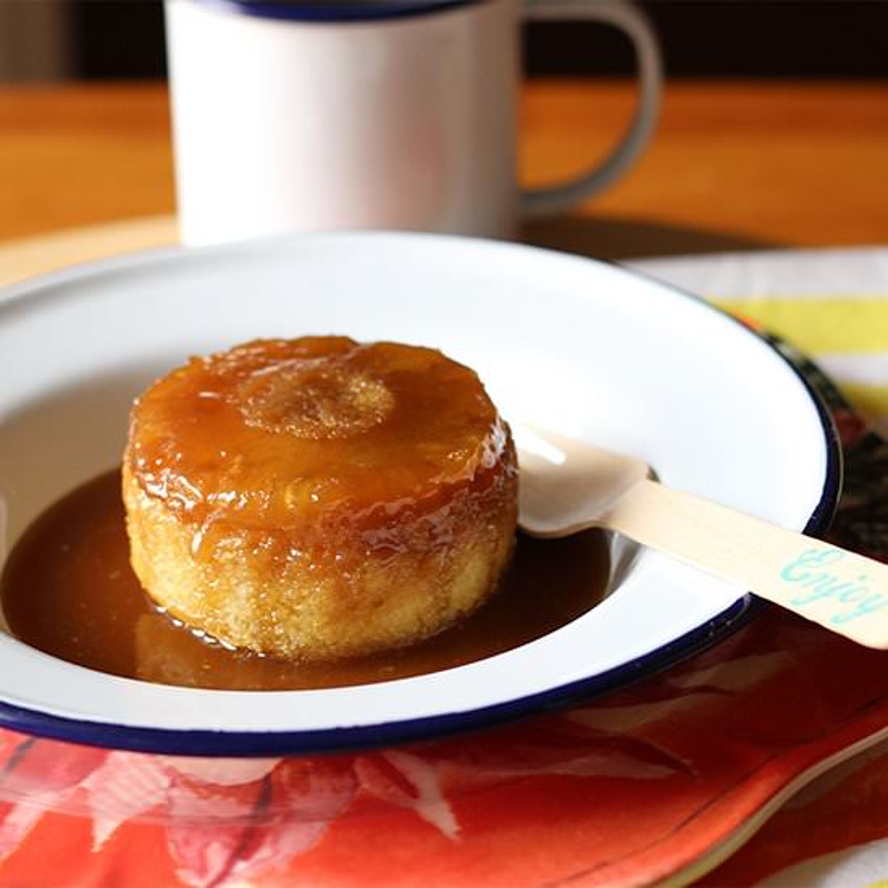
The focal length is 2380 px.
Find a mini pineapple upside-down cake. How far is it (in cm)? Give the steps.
Pixel: (320, 494)
Opposite edges: (123, 491), (514, 494)
Apparent size = sqrt((514 - 123)^2 + (494 - 491)^2) = 391 px
Physical size: about 7.5 cm
Depth = focal length * physical size / apparent size = 2380 * 7.5 / 391 = 45.7 cm
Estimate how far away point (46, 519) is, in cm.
49.8
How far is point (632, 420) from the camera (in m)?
0.500
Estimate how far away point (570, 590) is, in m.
0.474
